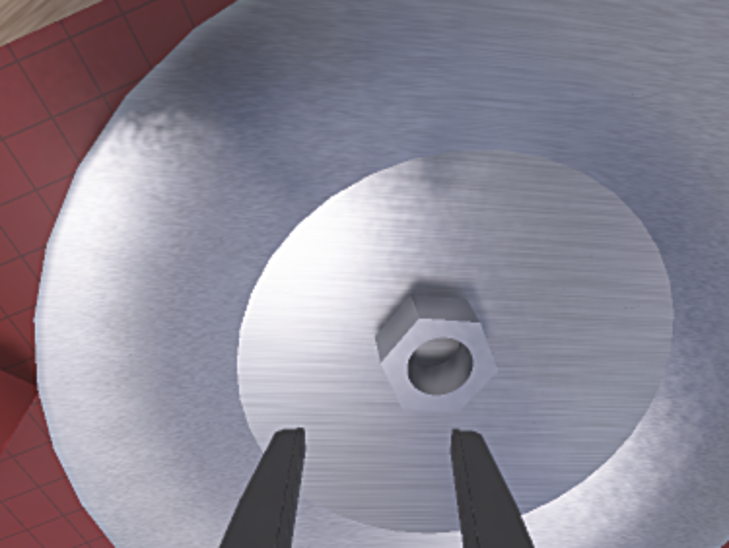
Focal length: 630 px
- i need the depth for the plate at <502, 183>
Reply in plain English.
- About 187 mm.
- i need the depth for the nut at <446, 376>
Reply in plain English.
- About 202 mm.
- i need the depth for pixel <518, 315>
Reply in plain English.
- About 205 mm.
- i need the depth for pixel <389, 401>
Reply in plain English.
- About 213 mm.
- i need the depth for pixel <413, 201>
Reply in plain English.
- About 186 mm.
